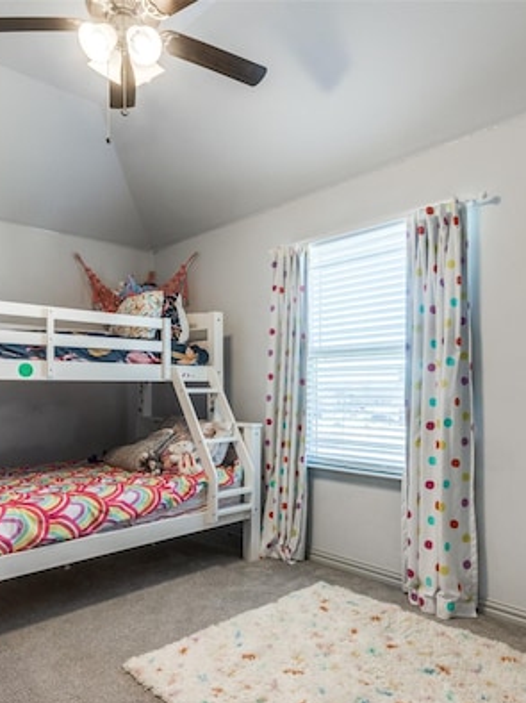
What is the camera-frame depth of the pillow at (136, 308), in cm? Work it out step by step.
Edge pixels: (115, 313), (162, 313)
Physical size parallel to the image plane ~ 29.3 cm
Size in the image = 162 - 115 = 47 px
Focal length ~ 530 px
Distance = focal length * physical size / size in the image = 530 * 29.3 / 47 = 330.4 cm
